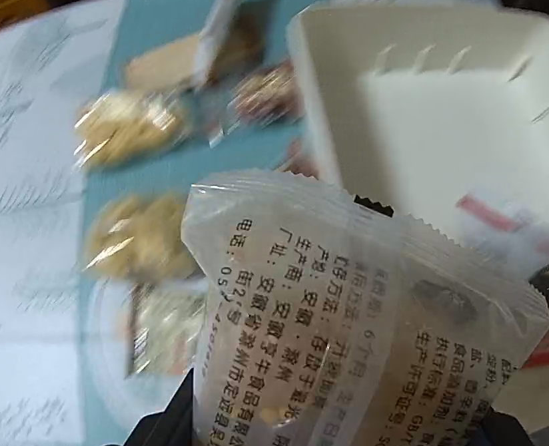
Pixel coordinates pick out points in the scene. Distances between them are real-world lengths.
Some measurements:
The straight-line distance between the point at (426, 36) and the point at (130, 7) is 31.5 centimeters.
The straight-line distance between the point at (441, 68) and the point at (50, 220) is 38.4 centimeters.
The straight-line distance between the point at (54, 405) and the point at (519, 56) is 52.8 centimeters.
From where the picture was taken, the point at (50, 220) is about 32.8 centimeters away.
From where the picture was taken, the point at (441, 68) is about 35.2 centimeters away.
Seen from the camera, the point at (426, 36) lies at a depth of 31.2 centimeters.
